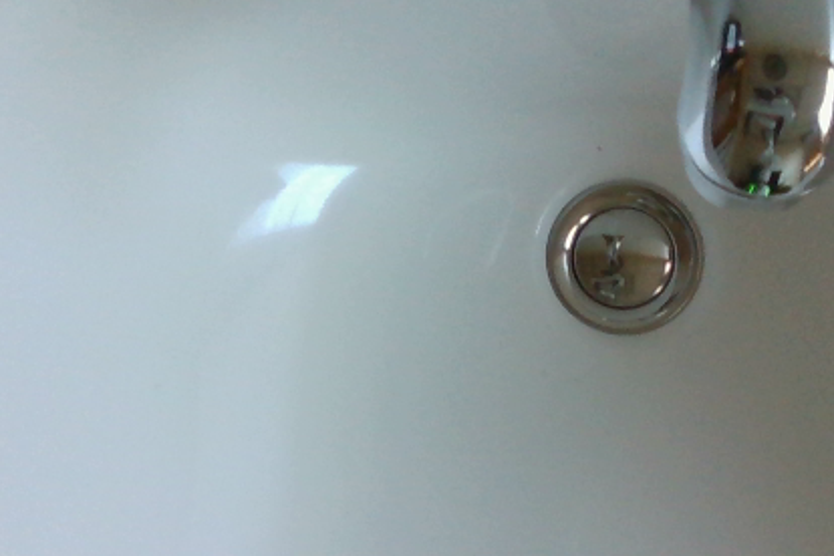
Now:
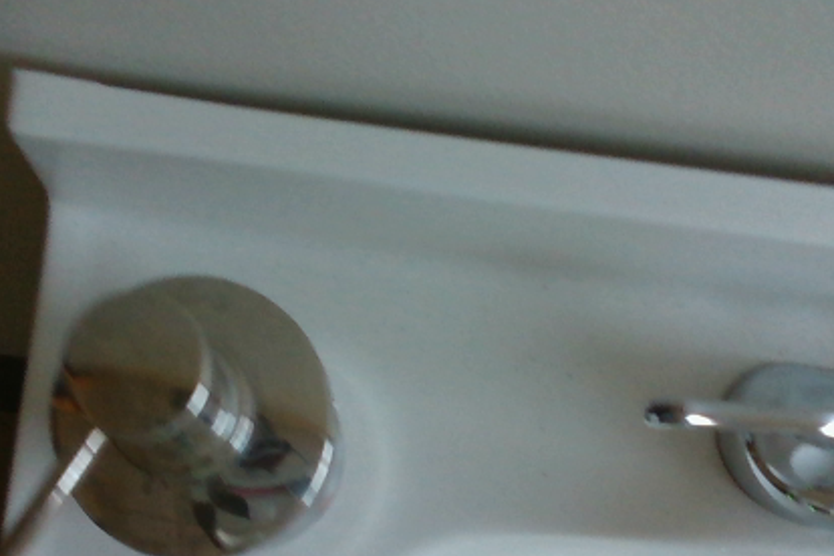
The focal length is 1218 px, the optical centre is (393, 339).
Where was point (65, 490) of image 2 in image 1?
out of view
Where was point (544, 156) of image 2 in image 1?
out of view
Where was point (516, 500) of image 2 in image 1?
out of view
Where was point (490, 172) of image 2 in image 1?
out of view
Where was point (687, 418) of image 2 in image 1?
out of view
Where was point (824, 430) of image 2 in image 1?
out of view
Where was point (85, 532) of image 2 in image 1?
out of view
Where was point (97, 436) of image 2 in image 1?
out of view
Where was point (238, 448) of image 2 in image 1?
out of view
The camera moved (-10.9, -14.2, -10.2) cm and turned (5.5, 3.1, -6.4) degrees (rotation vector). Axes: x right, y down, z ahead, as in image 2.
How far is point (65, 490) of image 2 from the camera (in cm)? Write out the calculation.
Same point in image 1: out of view, so can't triangulate
Depth ≈ 21.7 cm
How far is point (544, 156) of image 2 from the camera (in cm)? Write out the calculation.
Same point in image 1: out of view, so can't triangulate
Depth ≈ 36.6 cm
